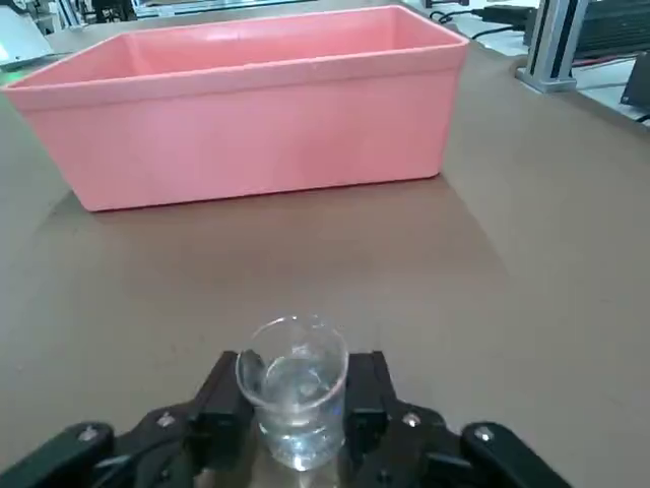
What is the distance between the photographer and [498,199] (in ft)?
0.976

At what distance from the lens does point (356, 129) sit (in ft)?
0.961

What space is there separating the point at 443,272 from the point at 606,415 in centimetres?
10.4

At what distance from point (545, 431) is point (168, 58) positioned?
1.655ft

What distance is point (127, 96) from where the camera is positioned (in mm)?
263

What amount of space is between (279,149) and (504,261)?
6.96 inches

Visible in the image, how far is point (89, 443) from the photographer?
8.8 cm

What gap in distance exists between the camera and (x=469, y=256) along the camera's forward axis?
0.809 ft

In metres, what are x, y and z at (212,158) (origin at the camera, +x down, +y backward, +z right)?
(-0.069, -0.299, -0.088)

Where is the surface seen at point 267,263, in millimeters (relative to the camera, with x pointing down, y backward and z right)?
(10, -256, -39)

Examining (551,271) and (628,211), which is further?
(628,211)

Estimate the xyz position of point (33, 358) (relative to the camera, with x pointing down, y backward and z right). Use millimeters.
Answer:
(59, -207, -157)

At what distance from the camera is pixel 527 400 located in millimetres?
168

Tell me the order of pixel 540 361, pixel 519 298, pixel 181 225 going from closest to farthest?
pixel 540 361 < pixel 519 298 < pixel 181 225

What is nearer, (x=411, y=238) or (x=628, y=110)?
(x=411, y=238)

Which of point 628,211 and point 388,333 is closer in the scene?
point 388,333

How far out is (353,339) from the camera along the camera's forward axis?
202 millimetres

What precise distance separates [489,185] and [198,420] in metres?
0.283

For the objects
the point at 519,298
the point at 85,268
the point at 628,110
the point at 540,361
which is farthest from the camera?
the point at 628,110

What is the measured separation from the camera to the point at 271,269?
251 mm

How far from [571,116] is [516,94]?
91 mm

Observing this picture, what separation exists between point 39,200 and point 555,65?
59.2 cm

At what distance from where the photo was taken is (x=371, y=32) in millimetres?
457
